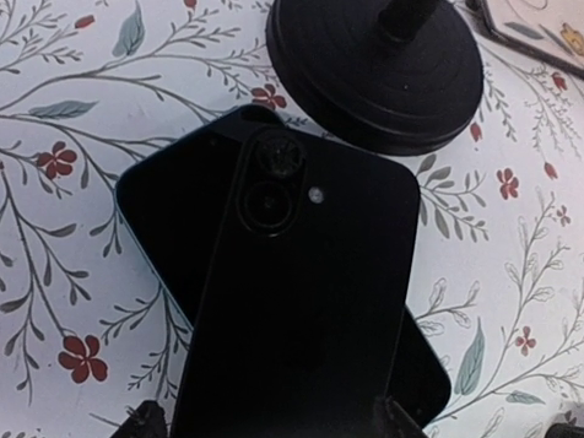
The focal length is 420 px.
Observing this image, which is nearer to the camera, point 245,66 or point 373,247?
point 373,247

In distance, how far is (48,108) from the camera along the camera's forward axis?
147mm

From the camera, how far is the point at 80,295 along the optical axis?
136mm

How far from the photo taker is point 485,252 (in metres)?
0.183

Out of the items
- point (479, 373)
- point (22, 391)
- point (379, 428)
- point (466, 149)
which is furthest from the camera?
point (466, 149)

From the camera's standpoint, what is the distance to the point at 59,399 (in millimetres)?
125

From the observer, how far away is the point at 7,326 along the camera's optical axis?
126 millimetres

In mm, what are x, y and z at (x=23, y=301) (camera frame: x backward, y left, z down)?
(-129, 97, 31)

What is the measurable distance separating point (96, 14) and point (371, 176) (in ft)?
0.466

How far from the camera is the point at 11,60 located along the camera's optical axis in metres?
0.147

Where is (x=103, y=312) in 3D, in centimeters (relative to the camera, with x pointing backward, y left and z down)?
(-13.7, 6.7, 3.4)

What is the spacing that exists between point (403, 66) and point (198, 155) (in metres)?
0.098

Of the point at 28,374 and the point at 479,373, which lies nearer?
the point at 28,374

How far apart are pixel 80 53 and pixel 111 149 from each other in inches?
1.96

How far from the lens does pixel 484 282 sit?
0.179m

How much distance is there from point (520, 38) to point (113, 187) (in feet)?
0.752

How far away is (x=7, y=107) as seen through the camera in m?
0.142

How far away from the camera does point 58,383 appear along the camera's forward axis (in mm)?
126

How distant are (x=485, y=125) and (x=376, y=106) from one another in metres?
0.075

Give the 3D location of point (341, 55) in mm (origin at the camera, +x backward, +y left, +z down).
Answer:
(-168, -22, -69)

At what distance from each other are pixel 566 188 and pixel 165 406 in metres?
0.233

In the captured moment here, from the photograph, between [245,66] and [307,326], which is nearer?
[307,326]

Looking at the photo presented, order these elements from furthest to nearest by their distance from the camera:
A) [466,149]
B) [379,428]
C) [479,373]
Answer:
1. [466,149]
2. [479,373]
3. [379,428]
